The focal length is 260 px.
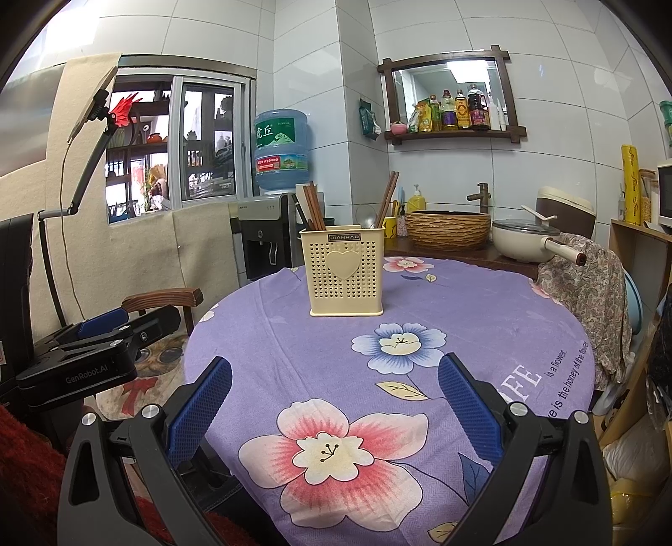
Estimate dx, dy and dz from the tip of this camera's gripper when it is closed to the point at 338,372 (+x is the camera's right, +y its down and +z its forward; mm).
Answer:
(3, 75, 178)

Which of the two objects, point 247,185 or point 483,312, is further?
point 247,185

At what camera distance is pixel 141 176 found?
87.5 centimetres

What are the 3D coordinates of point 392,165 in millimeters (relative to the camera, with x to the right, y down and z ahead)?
(325, -672, 1347)

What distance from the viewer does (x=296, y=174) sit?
1.089m

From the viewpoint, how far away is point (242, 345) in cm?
37.7

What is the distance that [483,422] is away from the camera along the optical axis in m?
0.067

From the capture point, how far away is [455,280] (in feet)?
1.946

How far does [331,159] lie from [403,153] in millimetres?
461

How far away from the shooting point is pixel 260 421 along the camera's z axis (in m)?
0.229

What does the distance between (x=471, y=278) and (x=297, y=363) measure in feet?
1.605

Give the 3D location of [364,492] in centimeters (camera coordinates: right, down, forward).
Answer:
(2.2, 16.0, 14.9)

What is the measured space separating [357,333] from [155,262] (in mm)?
952

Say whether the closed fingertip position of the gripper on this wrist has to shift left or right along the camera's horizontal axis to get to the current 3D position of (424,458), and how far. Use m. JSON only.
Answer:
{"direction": "right", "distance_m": 0.074}

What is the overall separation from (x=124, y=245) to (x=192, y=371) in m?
0.837

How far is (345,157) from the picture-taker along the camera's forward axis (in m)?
1.067

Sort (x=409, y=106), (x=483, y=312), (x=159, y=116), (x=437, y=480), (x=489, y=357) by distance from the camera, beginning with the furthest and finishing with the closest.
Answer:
(x=409, y=106) > (x=159, y=116) > (x=483, y=312) > (x=489, y=357) > (x=437, y=480)

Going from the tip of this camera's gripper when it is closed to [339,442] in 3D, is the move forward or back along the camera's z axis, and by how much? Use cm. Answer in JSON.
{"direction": "forward", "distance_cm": 7.2}

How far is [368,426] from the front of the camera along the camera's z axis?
21.9 centimetres

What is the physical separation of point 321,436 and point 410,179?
1.381 m

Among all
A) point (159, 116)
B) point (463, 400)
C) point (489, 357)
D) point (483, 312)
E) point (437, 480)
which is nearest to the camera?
point (463, 400)

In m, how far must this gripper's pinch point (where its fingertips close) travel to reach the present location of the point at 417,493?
0.138

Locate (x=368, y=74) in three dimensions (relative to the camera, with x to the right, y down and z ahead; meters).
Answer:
(0.180, -1.155, 1.079)

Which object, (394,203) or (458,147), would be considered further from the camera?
(394,203)

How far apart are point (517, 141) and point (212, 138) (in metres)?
1.548

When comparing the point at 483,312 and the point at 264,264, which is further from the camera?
the point at 264,264

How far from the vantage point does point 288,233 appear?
3.476 ft
